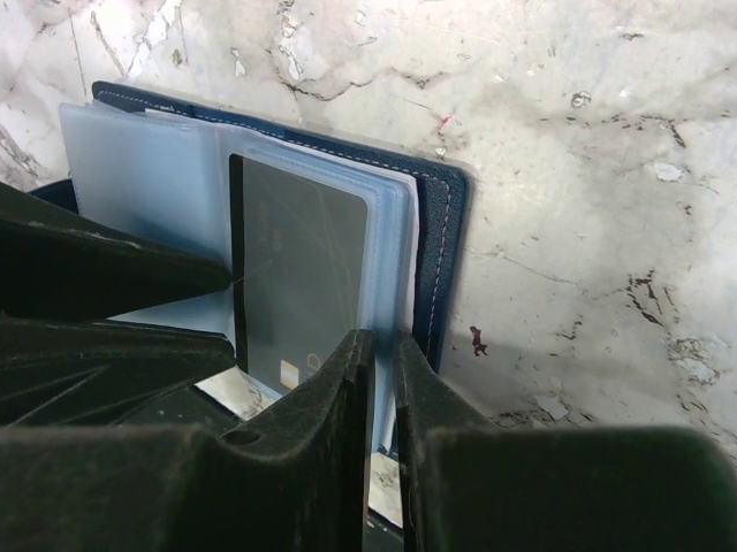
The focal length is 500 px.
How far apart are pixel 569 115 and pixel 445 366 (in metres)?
0.079

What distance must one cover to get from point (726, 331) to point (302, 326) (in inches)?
4.73

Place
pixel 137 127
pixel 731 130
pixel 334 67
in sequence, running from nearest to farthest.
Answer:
pixel 731 130 < pixel 334 67 < pixel 137 127

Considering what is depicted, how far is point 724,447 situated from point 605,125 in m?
0.078

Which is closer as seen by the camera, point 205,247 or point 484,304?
point 484,304

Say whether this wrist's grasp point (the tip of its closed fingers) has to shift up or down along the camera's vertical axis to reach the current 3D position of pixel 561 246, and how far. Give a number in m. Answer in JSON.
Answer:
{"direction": "up", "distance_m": 0.027}

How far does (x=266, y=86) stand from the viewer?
15.5 cm

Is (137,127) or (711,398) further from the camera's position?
(137,127)

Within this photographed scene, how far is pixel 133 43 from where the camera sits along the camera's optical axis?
0.186 m

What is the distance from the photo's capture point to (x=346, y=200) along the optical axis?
141 mm

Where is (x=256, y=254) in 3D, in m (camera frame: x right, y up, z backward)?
(-0.037, 0.007, -0.170)

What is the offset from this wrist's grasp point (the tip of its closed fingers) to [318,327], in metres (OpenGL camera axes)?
(-0.021, 0.003, -0.017)

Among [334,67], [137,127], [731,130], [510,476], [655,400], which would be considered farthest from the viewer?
[137,127]

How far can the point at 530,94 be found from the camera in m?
0.109

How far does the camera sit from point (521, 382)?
0.135 metres

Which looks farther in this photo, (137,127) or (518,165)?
(137,127)

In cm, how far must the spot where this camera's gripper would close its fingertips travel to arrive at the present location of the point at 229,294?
6.9

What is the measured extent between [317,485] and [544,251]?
3.22 inches

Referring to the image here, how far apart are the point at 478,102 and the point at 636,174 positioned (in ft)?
0.129

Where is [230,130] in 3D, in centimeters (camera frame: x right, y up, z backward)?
(-4.2, 4.5, -15.7)

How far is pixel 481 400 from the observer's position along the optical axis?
14.5 cm

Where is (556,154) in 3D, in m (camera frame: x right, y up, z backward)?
(0.043, 0.027, -0.110)

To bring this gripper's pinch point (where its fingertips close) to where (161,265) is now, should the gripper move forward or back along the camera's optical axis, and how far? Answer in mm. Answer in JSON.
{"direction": "forward", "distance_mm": 25}

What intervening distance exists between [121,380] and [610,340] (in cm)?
14.2

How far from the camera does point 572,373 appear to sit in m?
0.125

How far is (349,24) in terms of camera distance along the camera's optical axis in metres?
0.131

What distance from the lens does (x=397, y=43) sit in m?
0.124
